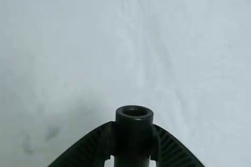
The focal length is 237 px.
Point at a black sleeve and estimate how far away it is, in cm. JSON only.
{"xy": [134, 141], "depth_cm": 12.4}
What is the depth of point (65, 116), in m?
0.185
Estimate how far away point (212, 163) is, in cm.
17.2
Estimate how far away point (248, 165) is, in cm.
17.0
